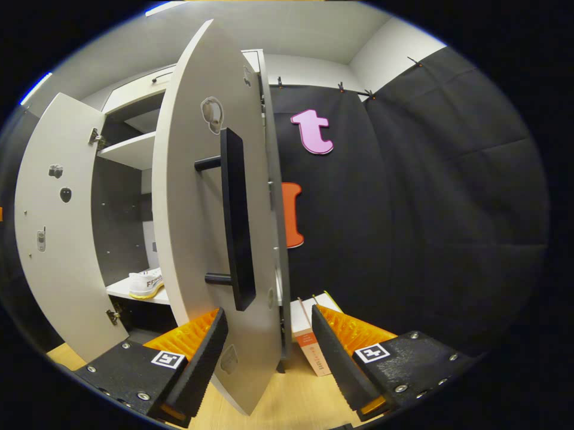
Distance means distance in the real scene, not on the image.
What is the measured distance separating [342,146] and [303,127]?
19.7 cm

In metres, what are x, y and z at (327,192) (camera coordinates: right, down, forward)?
(0.164, -0.102, 0.755)

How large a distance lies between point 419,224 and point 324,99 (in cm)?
82.5

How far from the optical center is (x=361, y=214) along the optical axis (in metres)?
0.77

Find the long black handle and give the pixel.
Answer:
(238, 221)

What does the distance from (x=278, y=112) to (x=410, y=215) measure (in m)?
0.80

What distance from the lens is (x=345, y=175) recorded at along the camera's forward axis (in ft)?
2.54

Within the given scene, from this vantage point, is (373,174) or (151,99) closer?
(151,99)

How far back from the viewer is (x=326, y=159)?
76.8 cm

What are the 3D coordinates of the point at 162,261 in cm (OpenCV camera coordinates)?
(-8.3, 3.6, 10.5)

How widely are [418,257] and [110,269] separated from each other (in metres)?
1.18

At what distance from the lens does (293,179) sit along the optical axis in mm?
742

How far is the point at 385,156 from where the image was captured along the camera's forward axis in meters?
0.82

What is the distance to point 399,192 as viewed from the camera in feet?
2.56

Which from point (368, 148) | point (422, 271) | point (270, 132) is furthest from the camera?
point (368, 148)

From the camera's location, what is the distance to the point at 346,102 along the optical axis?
83.1 centimetres

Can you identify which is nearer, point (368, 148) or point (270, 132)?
point (270, 132)

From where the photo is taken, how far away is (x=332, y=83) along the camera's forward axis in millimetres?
881
